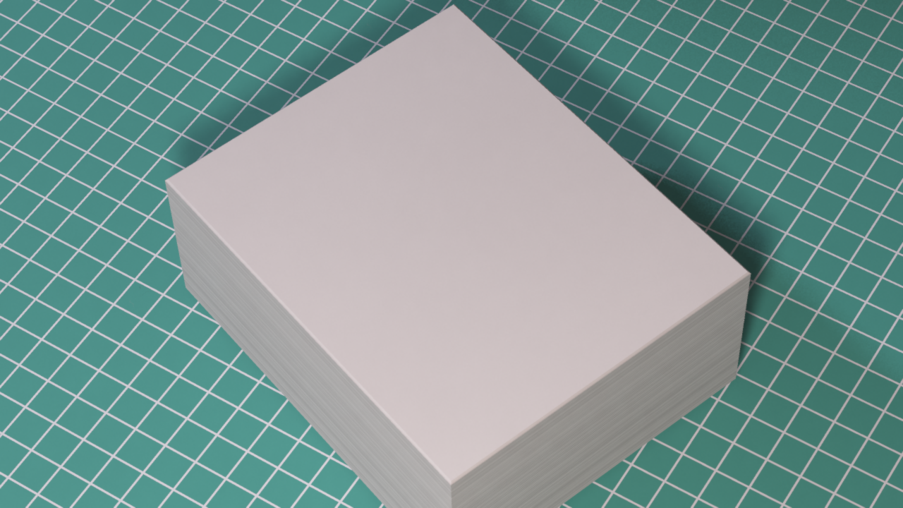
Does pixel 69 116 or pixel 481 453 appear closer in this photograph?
pixel 481 453

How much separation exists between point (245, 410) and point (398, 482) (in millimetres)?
81

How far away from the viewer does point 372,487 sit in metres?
0.816

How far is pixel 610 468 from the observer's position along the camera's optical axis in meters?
0.821

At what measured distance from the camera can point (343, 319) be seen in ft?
2.565

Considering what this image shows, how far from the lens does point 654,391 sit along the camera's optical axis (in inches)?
31.57

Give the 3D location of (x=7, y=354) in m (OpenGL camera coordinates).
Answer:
(-0.165, -0.037, -0.857)

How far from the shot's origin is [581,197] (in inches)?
31.92

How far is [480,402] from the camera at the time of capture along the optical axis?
761 mm

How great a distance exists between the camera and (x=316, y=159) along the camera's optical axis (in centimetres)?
82.3

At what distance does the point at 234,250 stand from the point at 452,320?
0.268 ft

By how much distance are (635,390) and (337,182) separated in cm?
12.9

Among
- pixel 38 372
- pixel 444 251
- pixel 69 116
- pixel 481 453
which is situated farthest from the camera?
pixel 69 116

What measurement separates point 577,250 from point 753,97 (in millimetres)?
161

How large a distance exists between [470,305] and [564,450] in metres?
0.059

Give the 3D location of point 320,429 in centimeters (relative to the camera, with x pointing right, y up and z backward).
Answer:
(-4.7, -6.3, -82.8)

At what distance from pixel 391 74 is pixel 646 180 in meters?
0.104

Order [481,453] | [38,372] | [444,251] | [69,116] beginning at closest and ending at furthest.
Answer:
1. [481,453]
2. [444,251]
3. [38,372]
4. [69,116]

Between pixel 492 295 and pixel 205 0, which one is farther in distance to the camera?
pixel 205 0

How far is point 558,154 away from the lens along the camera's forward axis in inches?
32.37

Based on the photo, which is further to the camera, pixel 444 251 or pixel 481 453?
pixel 444 251

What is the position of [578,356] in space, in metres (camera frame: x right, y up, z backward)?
(0.042, -0.034, -0.771)

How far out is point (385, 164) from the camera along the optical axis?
0.821 metres
